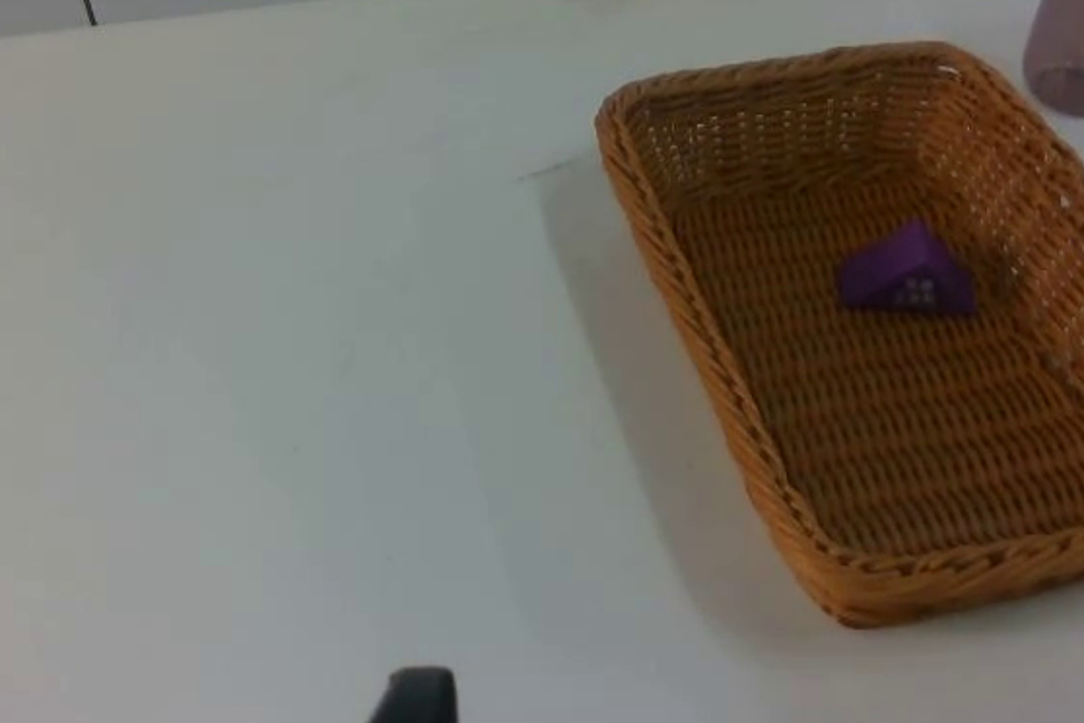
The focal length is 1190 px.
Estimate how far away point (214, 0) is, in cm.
76.9
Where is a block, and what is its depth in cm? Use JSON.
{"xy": [906, 276], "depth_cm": 54.4}
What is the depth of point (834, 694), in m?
0.440
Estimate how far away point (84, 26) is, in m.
0.765
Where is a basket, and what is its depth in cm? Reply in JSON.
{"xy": [698, 327], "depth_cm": 48.4}
